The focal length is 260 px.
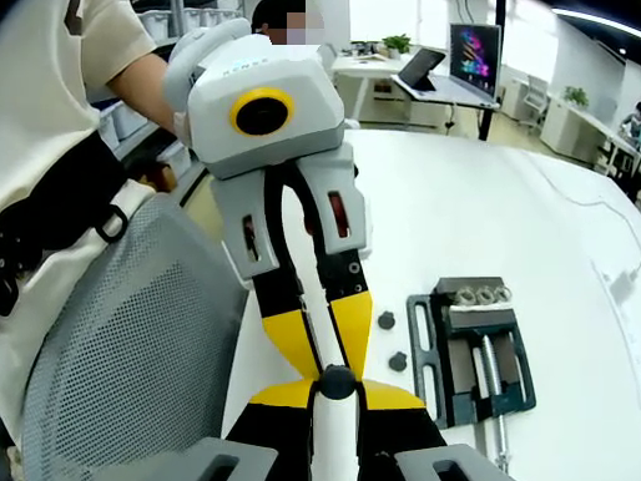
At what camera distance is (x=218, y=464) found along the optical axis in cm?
4.4

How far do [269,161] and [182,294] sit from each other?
7.59 inches

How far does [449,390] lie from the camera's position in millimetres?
189

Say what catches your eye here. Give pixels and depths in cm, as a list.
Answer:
- small dark round rubber stopper (337,379): 11.4 cm

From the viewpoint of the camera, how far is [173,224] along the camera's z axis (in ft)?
0.804

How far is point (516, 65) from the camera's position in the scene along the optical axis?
8.723ft

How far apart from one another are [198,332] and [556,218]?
63.2cm

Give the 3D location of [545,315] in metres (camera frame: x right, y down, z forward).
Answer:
(0.290, 0.094, 0.240)

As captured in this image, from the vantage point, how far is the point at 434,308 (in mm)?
257

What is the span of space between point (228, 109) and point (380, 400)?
0.418 feet

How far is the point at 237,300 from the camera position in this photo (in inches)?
12.22

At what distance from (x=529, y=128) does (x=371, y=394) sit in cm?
462.2

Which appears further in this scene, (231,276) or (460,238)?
(460,238)

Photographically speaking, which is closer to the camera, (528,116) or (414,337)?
(414,337)

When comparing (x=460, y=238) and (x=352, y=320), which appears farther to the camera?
(x=460, y=238)

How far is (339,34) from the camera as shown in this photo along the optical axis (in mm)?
3146

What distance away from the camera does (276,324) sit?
4.96 inches

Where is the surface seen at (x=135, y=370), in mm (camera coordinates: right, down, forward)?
(-170, 115, 175)
